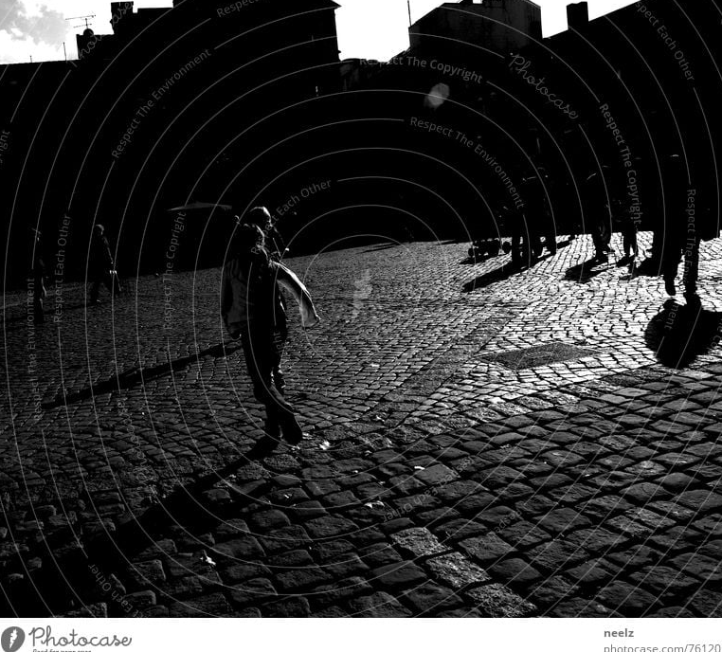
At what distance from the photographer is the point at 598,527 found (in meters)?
3.75

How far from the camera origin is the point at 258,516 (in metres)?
4.30

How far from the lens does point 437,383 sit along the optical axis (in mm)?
6984

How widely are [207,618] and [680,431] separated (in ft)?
11.6

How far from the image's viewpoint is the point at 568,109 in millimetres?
37998

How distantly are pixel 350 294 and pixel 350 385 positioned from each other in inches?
308

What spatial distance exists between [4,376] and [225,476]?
20.3 feet

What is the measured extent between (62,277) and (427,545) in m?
27.2

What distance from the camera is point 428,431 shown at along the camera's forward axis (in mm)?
5579

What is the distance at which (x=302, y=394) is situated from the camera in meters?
7.13

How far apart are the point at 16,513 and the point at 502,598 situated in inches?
130

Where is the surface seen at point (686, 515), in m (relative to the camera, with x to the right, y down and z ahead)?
(1.77, 1.03, 3.78)

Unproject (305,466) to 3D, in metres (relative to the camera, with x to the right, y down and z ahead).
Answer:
(-0.40, 1.03, 5.05)

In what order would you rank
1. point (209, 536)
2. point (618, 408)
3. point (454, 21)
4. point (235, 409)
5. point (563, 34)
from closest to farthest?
point (209, 536) < point (618, 408) < point (235, 409) < point (563, 34) < point (454, 21)

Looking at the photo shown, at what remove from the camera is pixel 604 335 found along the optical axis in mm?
8204

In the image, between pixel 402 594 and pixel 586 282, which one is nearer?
pixel 402 594

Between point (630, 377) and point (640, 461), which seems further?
point (630, 377)

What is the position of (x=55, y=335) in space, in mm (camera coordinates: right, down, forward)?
(-5771, 170, 13064)

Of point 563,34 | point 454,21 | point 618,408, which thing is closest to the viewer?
point 618,408

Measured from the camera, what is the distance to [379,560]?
3632 mm

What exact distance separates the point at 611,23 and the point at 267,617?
36601 mm

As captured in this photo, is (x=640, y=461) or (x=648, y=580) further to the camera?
(x=640, y=461)

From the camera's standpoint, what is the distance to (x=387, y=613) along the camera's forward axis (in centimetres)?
317
